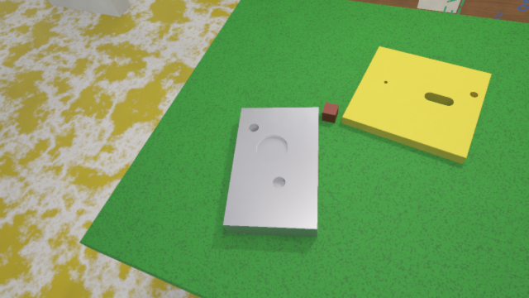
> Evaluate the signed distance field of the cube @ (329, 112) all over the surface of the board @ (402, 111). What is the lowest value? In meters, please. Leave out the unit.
0.010
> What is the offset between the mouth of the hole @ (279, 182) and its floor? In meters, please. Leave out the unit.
0.009
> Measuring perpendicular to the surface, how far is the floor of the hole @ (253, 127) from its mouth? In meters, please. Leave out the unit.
0.012
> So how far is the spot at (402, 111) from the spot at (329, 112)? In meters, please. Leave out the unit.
0.106
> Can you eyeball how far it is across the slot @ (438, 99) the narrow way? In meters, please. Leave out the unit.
0.017
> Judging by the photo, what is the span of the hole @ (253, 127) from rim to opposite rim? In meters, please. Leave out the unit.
0.015
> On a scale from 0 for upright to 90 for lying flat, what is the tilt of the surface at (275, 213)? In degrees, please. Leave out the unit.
90
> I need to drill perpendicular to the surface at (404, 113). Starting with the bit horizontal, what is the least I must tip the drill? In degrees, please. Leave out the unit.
90
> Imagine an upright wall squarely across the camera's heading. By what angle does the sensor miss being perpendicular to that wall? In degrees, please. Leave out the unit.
33
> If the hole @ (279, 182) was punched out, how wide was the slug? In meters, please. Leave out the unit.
0.017
